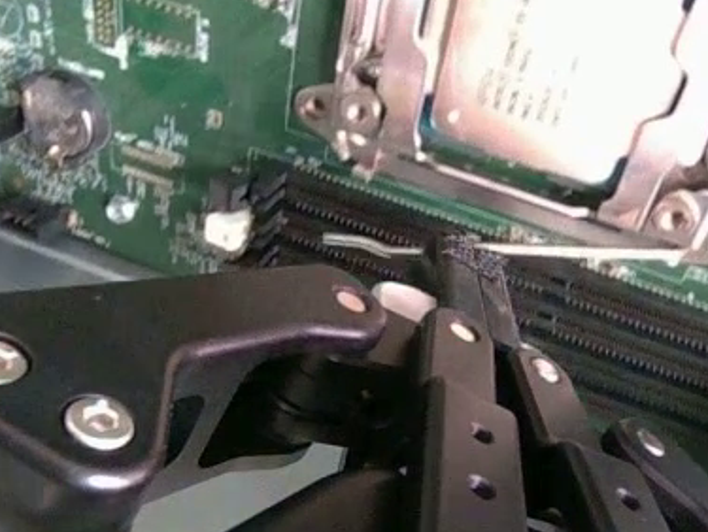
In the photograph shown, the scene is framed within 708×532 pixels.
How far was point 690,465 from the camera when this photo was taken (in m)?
0.112

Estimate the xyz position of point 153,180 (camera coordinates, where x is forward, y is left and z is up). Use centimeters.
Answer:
(20.2, 5.2, 2.2)

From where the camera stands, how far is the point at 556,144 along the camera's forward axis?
0.147 meters

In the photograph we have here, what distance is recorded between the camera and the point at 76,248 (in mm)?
222

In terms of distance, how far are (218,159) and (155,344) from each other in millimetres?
112

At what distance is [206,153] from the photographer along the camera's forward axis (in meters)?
0.191

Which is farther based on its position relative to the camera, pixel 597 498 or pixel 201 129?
pixel 201 129

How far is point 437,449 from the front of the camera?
0.274 ft

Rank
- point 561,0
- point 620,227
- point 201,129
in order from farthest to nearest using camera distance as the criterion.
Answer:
point 201,129, point 620,227, point 561,0

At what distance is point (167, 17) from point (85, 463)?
133mm

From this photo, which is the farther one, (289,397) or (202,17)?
(202,17)

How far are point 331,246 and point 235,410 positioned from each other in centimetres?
8.3

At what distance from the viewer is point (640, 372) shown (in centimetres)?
17.3

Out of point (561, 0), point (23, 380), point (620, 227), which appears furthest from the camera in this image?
point (620, 227)

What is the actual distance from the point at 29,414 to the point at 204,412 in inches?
1.13

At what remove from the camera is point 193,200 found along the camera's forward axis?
0.201m

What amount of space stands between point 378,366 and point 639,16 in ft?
0.256

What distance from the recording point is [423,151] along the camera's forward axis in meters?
0.162

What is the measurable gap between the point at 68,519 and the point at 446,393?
0.047m

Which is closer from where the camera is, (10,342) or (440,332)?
(10,342)

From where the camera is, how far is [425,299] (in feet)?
0.437

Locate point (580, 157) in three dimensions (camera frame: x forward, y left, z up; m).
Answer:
(0.147, -0.045, 0.021)

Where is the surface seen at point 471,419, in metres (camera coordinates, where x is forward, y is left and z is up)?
(0.092, -0.015, -0.019)
